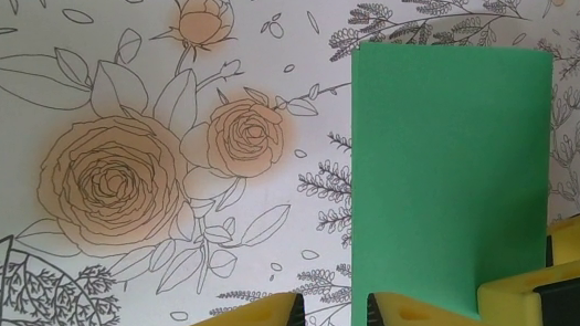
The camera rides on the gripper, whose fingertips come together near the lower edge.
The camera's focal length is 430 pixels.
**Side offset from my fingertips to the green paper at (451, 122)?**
Right by 4.6 centimetres.

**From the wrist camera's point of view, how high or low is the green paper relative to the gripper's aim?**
Up by 1.0 centimetres.

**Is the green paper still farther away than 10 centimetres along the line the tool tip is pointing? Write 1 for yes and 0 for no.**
0

